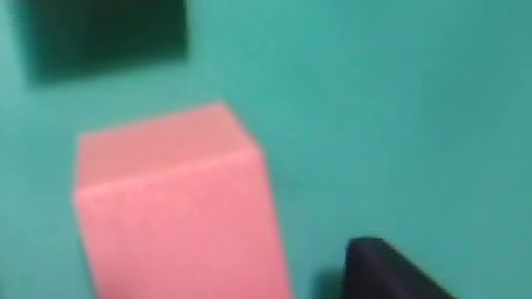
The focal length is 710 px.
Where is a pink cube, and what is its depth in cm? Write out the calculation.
Location: (182, 230)
Endpoints: (88, 256), (274, 210)
Size in the image = √((274 - 88)² + (256 - 210)²) = 192 px
Actual size ≈ 3.0 cm
Distance from the camera = focal length × actual size / size in the image = 710 × 3.0 / 192 = 11.1 cm
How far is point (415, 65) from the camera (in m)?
0.139
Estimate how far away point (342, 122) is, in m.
0.139
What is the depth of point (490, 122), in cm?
14.3
